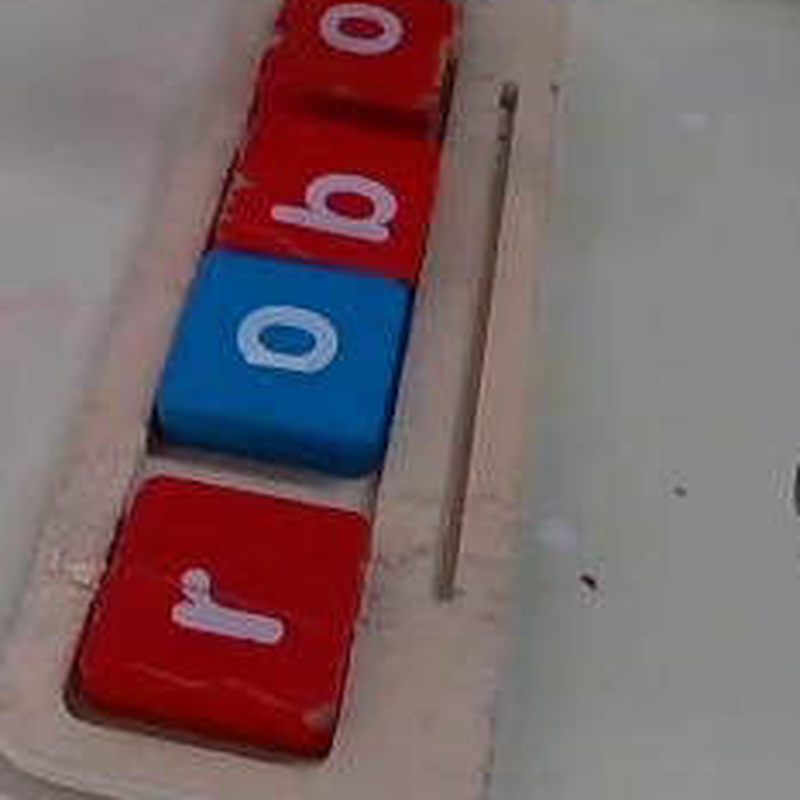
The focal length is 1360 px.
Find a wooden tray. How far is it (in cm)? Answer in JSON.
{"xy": [468, 599], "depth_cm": 16.6}
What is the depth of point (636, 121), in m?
0.228
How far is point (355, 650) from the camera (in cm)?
16.3
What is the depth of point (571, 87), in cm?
23.3
